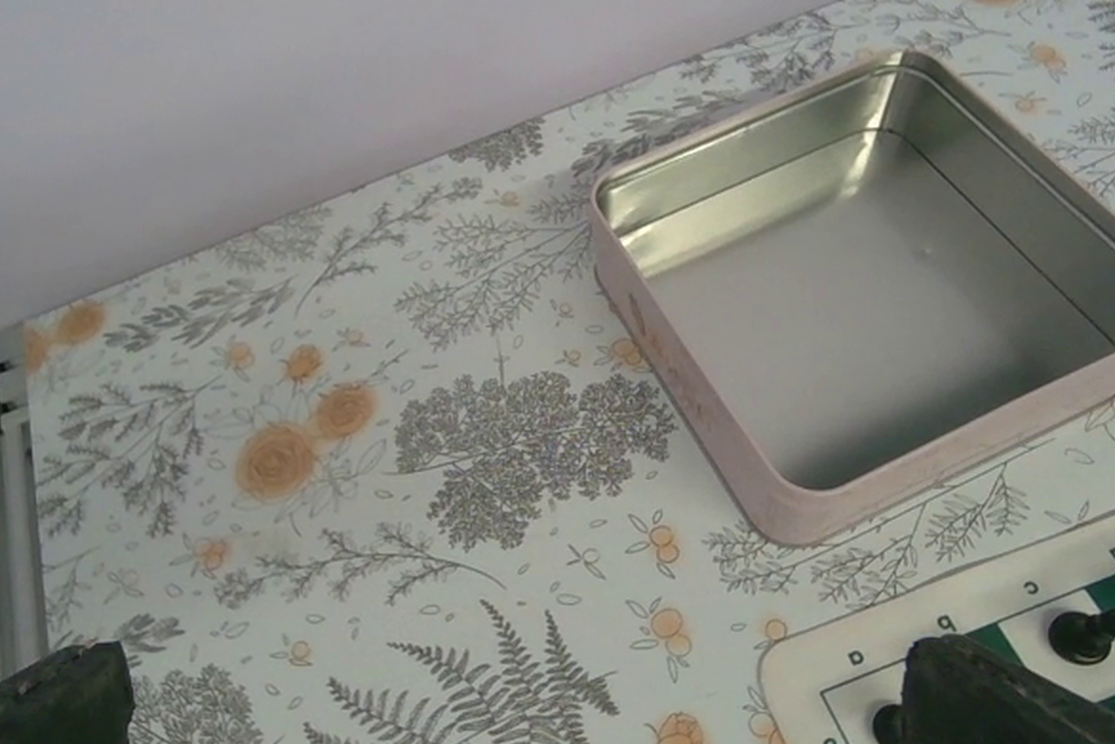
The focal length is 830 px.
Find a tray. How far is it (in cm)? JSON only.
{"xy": [887, 297], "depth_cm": 39.4}
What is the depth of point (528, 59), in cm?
46.4
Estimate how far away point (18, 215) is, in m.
0.433
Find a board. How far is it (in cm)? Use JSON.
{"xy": [832, 672], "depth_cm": 31.6}
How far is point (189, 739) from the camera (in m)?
0.341
